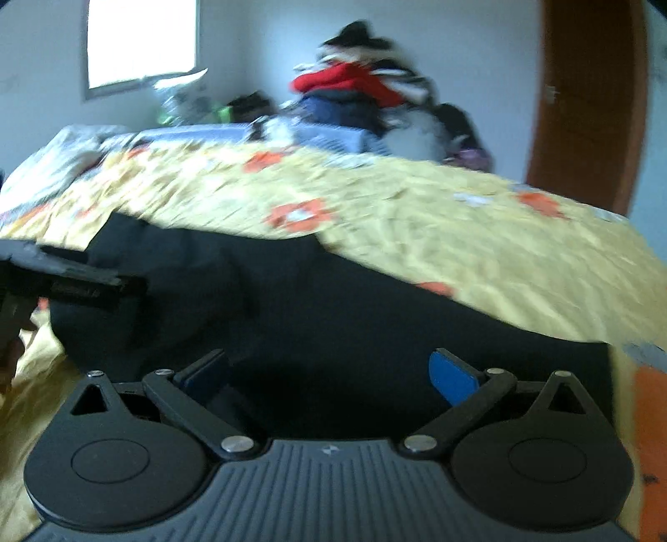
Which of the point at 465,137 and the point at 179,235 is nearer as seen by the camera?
the point at 179,235

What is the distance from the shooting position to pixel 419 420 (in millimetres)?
157

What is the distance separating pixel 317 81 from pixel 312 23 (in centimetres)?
102.5

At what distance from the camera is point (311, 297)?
0.242m

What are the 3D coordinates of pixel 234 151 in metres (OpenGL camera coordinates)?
(-0.249, 0.330, -0.736)

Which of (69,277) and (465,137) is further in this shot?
(465,137)

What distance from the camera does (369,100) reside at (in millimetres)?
1658

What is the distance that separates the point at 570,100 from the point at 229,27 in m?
3.016

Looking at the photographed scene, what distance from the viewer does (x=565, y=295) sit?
0.826 feet

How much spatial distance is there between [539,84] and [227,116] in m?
2.380

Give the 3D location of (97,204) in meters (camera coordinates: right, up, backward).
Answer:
(-0.457, 0.146, -0.475)

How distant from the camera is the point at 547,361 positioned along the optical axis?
0.181 metres

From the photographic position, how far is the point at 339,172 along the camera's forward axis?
1.807 feet

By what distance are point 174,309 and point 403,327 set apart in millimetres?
173

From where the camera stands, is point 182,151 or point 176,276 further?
point 182,151

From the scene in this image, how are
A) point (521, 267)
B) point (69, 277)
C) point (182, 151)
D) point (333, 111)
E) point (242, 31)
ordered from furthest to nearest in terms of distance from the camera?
point (242, 31)
point (333, 111)
point (182, 151)
point (521, 267)
point (69, 277)

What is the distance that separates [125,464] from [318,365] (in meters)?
0.151

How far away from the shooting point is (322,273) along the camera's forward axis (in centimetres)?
26.6

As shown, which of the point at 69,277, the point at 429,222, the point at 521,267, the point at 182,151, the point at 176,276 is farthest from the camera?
the point at 182,151

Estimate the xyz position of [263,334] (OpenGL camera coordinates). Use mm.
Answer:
(-46, -38, -209)

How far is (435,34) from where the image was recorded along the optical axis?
172.3 centimetres

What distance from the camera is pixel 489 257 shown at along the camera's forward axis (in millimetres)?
309

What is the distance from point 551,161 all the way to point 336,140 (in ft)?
6.097
